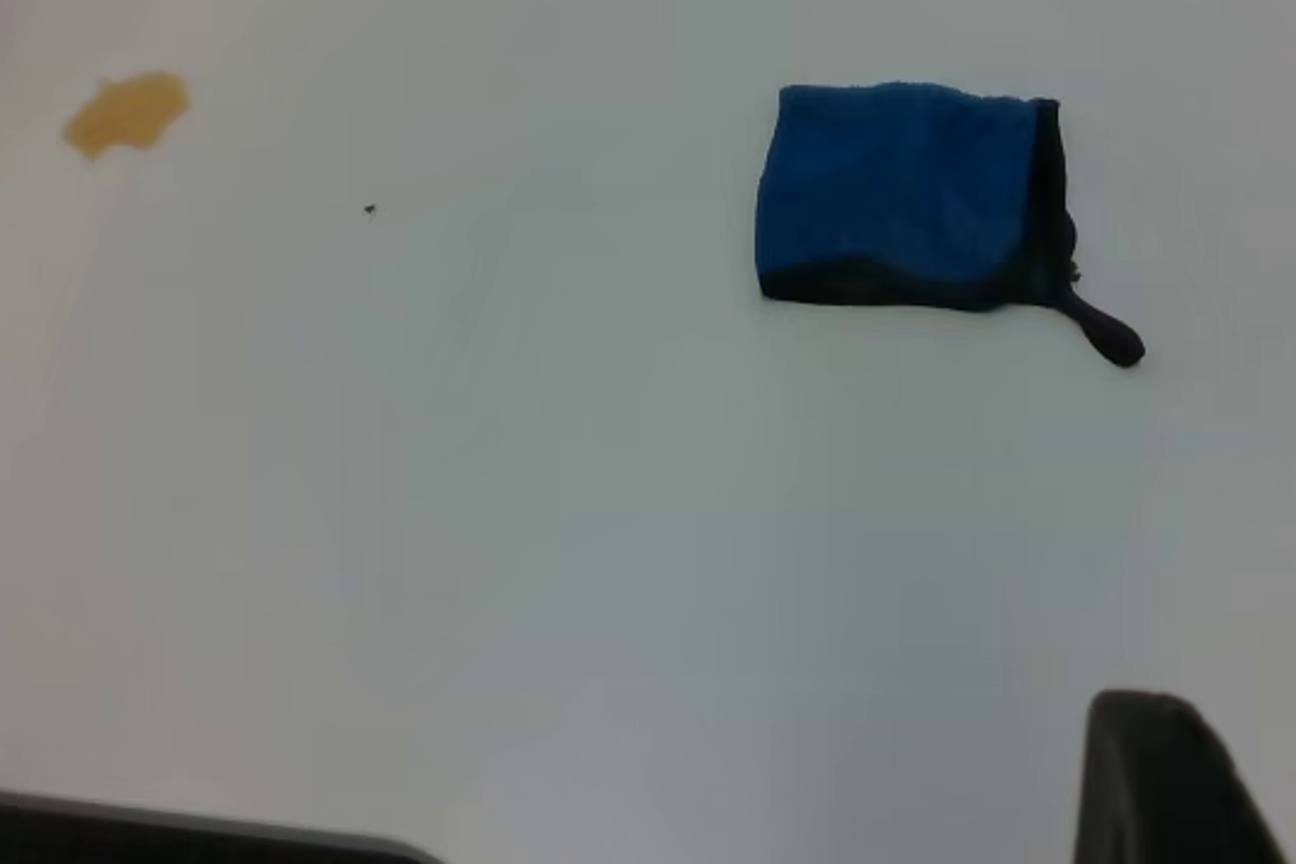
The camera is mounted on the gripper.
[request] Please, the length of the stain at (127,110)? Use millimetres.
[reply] It's 51 millimetres long.
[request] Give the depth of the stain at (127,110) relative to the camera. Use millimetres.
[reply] The depth is 622 millimetres.
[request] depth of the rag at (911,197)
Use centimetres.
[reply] That's 58.6 centimetres.
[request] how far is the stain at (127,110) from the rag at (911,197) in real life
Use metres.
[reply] It's about 0.328 metres.
